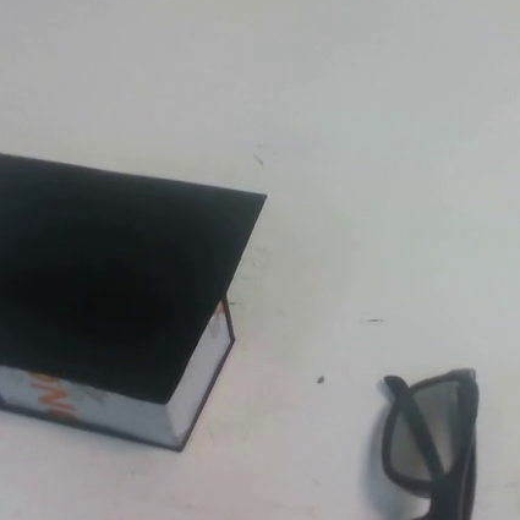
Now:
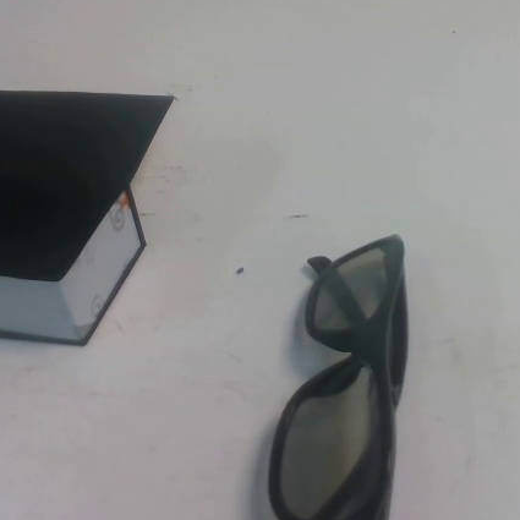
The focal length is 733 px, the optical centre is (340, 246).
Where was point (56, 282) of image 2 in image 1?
[164, 405]
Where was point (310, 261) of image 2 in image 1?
[386, 378]
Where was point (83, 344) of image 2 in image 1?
[180, 450]
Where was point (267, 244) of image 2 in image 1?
[346, 350]
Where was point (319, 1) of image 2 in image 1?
[403, 53]
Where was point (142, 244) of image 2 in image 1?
[232, 340]
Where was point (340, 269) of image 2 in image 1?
[416, 399]
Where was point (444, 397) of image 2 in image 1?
out of view
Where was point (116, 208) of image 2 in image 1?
[213, 319]
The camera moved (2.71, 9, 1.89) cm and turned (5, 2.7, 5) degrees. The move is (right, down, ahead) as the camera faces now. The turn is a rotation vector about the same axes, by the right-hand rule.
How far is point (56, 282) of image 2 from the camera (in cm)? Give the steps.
Match in image 1: (164, 405)
Lens distortion: small
With the camera's turn undone = (164, 405) rotated by (-5, -2.7, -5) degrees = (140, 493)
Shift in y = 493 − 282 = 211 px
Pixels from centre = 493 − 246 = 247 px
Depth = (focal length × move down − pixels from centre × move ahead) / shift = (733 × 9 − 247 × 1.89) / 211 = (6597 − 466.83) / 211 = 6130.17 / 211 = 29.1 cm
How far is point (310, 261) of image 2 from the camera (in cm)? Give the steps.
Match in image 1: (386, 378)
Lens distortion: small
With the camera's turn undone = (386, 378) rotated by (-5, -2.7, -5) degrees = (366, 442)
Shift in y = 442 − 261 = 181 px
Pixels from centre = 442 − 246 = 196 px
Depth = (focal length × move down − pixels from centre × move ahead) / shift = (733 × 9 − 196 × 1.89) / 181 = (6597 − 370.44) / 181 = 6226.56 / 181 = 34.4 cm
